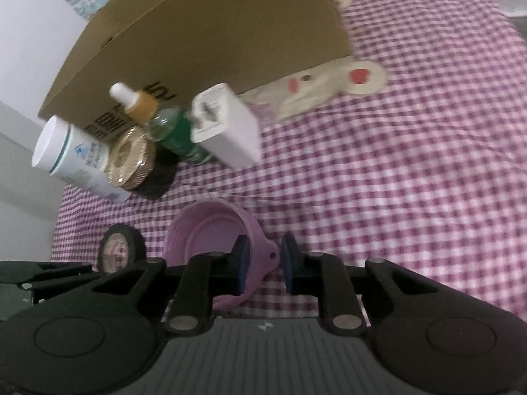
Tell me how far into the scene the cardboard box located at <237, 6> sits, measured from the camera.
15.8 cm
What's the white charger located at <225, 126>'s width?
6.4 cm
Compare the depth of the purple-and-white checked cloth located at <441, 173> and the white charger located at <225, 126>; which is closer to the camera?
the purple-and-white checked cloth
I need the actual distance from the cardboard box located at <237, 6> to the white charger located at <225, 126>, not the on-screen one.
8.0 cm
